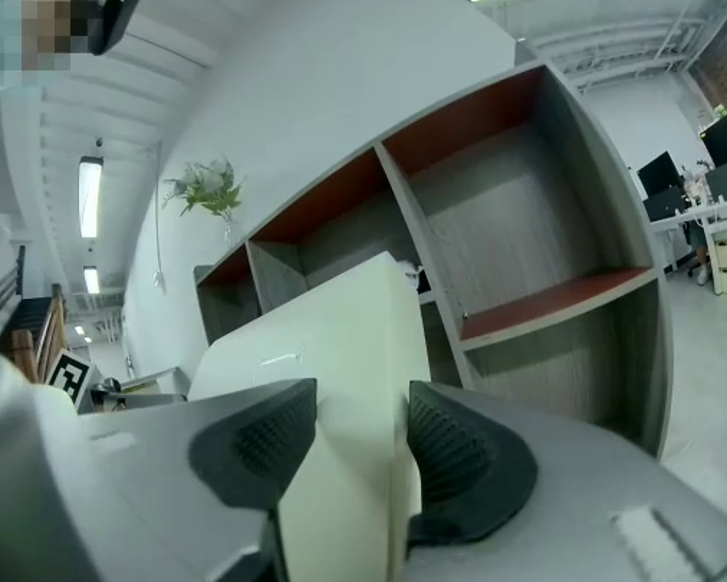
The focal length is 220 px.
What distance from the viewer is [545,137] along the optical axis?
0.24 m

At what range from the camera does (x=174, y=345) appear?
1.13 metres

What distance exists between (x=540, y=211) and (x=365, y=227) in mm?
311

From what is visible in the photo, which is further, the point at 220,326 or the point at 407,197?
the point at 220,326

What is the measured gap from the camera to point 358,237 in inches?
16.77

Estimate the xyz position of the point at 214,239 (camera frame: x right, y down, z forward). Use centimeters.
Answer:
(-57.8, -19.3, 73.2)

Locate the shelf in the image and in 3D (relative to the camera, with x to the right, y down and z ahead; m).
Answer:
(519,219), at (0.246, -0.110, 0.286)

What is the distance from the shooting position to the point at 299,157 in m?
0.49

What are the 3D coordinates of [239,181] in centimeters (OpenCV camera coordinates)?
(-42.4, -36.5, 62.5)

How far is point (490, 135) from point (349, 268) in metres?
0.36

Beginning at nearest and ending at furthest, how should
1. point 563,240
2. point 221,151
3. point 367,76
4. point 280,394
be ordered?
point 280,394 → point 563,240 → point 367,76 → point 221,151

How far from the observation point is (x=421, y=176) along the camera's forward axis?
0.35 m

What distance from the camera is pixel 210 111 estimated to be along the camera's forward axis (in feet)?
2.48

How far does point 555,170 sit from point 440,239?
8.86 inches

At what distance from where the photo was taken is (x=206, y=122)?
774 mm

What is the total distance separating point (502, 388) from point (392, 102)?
1.945 ft

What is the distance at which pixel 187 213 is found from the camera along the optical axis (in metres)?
0.88
